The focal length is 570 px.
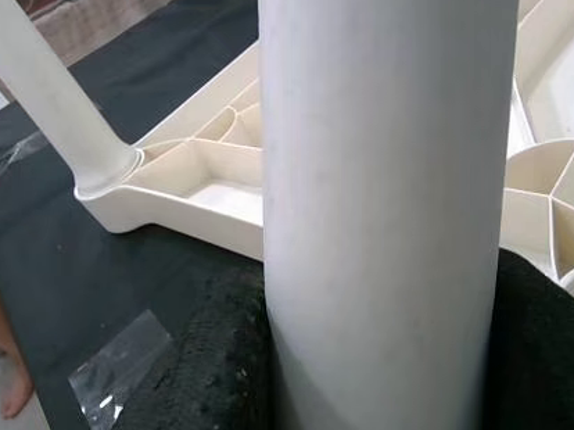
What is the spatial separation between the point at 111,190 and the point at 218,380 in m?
0.348

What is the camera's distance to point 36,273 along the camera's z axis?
42.6cm

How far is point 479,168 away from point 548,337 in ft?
0.074

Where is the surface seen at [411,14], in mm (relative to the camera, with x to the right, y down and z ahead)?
(14, -22, 61)

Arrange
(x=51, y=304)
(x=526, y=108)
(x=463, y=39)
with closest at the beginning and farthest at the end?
(x=463, y=39) → (x=526, y=108) → (x=51, y=304)

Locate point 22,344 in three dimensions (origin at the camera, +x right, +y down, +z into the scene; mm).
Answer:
(-168, 83, 367)

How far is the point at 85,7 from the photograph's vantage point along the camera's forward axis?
1279 mm

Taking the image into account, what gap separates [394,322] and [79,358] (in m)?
0.302

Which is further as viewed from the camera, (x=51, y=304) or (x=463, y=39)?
(x=51, y=304)

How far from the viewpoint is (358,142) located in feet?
0.211

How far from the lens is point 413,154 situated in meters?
0.063

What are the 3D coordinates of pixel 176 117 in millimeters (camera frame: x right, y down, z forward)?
(-84, -74, 438)

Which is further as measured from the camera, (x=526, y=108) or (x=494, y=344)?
(x=526, y=108)

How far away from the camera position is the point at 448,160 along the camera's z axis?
6.4cm

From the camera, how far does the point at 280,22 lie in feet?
0.224

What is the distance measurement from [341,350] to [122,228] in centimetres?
36.7

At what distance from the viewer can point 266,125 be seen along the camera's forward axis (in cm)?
7.4

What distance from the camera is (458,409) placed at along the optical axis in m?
0.073

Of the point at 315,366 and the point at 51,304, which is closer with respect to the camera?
the point at 315,366

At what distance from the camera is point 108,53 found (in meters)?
0.800

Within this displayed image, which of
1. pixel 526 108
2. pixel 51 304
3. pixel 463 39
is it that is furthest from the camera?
pixel 51 304

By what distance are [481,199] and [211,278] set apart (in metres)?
0.271

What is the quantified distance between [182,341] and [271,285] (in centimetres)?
1.4
